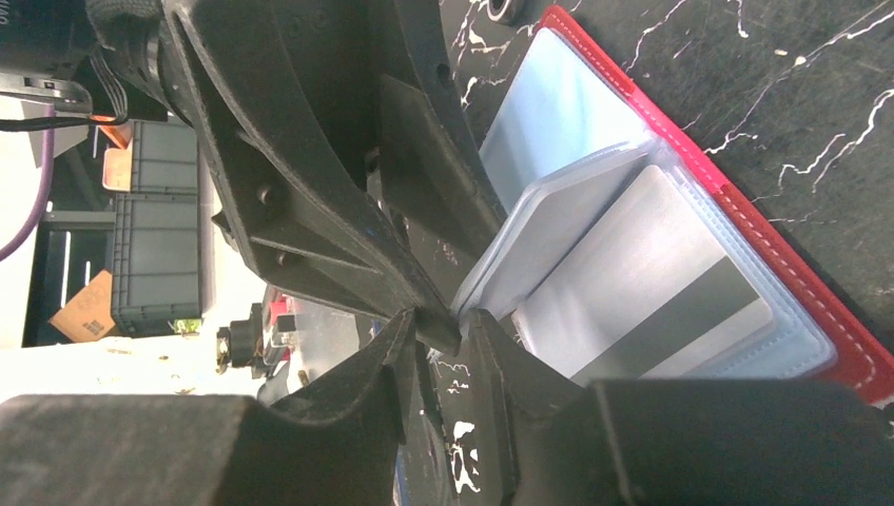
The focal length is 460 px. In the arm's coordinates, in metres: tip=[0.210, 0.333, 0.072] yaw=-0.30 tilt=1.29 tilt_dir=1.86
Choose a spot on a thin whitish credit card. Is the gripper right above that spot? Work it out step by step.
Thin whitish credit card: pixel (646, 303)
Spot straight below the gripper: (442, 316)
Gap right in the picture: about 0.037 m
Gap up in the picture: about 0.004 m
Picture right, in the arm's axes = (cos(yaw), sin(yaw)) = (cos(-0.30), sin(-0.30)) = (0.955, -0.296)
Picture up, in the arm's axes = (-sin(yaw), cos(yaw)) = (0.296, 0.955)
Move = gap right * picture right + gap up * picture up = 0.037 * (0.955, -0.296) + 0.004 * (0.296, 0.955) = (0.037, -0.007) m
Goal = tip + move = (0.210, 0.333) + (0.037, -0.007) = (0.247, 0.326) m
Length of the move = sqrt(0.037^2 + (-0.007)^2) = 0.038 m
Lined up (within 0.02 m)? 0.038 >= 0.02, so no
